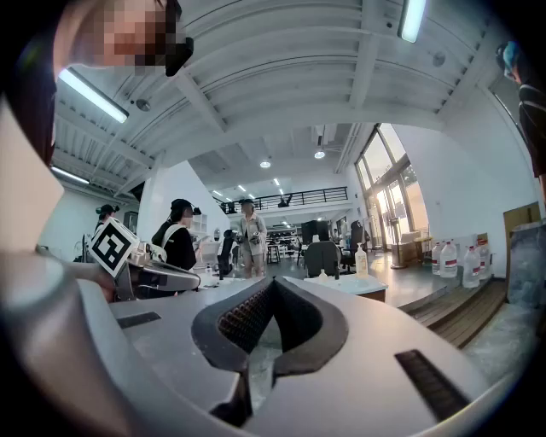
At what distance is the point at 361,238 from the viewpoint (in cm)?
209.2

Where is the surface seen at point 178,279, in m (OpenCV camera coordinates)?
(-0.157, 0.112, 0.173)

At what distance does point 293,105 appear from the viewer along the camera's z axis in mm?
1445

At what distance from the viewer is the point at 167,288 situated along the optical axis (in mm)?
160

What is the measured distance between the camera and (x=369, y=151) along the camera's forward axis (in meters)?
4.189

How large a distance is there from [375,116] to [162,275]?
2.376m

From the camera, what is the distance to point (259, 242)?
1.959 meters

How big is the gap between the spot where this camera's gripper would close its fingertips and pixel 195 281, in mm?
176

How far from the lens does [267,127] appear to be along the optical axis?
1545mm

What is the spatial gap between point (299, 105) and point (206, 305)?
2083 mm

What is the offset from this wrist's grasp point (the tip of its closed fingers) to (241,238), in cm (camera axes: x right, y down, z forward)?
(-50.6, 36.3, 192.4)

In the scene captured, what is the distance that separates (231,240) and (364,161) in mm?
5904

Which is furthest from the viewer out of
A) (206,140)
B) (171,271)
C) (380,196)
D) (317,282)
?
(380,196)

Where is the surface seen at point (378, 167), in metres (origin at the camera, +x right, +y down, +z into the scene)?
(3.940, -1.687, 3.843)

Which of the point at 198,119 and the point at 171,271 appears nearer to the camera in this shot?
the point at 171,271

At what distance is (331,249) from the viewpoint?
1410 mm

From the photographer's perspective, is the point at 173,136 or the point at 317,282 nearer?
the point at 317,282

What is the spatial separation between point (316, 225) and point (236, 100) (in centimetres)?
242.1

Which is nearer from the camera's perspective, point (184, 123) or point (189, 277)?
point (189, 277)

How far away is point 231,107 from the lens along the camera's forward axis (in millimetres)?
1432

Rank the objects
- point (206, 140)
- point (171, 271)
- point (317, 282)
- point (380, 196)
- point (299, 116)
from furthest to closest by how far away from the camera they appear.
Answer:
point (380, 196) > point (206, 140) > point (299, 116) > point (317, 282) > point (171, 271)

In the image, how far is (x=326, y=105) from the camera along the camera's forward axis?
4.440ft

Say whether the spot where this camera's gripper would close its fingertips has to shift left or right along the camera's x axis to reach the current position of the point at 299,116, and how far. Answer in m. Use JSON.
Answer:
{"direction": "right", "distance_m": 0.356}

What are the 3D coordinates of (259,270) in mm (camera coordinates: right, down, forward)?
(-205, 919, 1956)

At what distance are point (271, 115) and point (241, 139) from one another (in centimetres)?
56.5

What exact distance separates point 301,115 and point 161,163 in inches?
105.79

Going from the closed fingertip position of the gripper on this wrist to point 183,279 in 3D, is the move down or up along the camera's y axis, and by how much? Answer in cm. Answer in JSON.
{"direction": "down", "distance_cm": 6.1}
